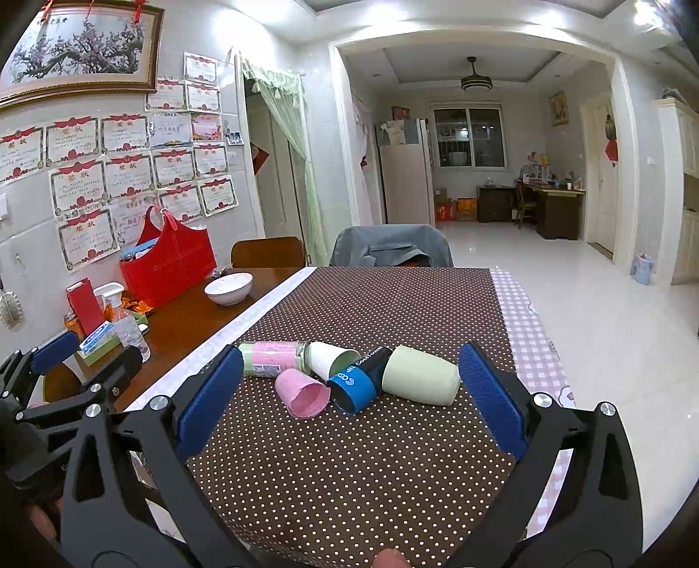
Going by depth from the camera, is the spot at pixel (x=187, y=205) the nearer one relative to the spot at pixel (x=247, y=426)? Reply YES or NO.
NO.
For this image, is the spot at pixel (x=211, y=110) less than 180 centimeters away from the camera? Reply YES or NO.
YES.
I'm checking: the spot at pixel (x=230, y=200) further than 200 centimeters from the camera? Reply YES or NO.
NO.
quick q: the spot at pixel (x=465, y=317) farther from cam than the spot at pixel (x=475, y=134)? Reply YES or NO.
NO.
distance from camera to the spot at pixel (x=273, y=406)? Reply in plain English.
About 37.3 centimeters from the camera.
Measure the spot at pixel (x=273, y=406) to the spot at pixel (x=247, y=426), straight line. Reply in plain English.
About 5.4 centimeters, straight-line.
